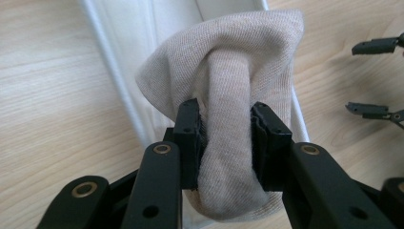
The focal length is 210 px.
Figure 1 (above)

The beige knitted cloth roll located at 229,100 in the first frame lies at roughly 8.6 cm from the camera.
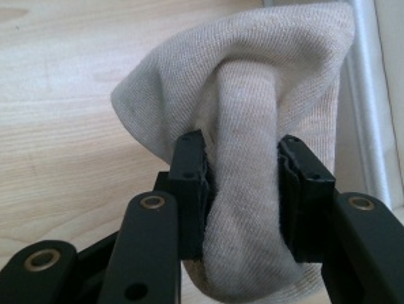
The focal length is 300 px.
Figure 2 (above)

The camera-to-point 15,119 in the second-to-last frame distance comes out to 17.8 cm.
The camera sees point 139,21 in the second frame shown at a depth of 22.2 cm.
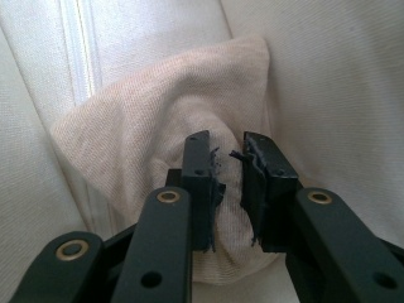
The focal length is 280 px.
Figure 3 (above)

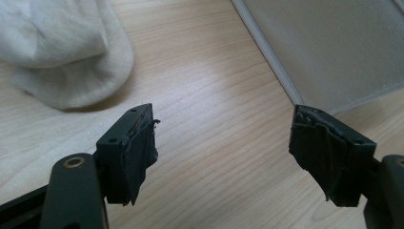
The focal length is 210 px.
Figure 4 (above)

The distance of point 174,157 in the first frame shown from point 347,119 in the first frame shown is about 31.9 cm.
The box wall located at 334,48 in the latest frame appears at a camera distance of 13.1 cm.
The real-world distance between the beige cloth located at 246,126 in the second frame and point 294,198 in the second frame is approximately 2.4 cm.
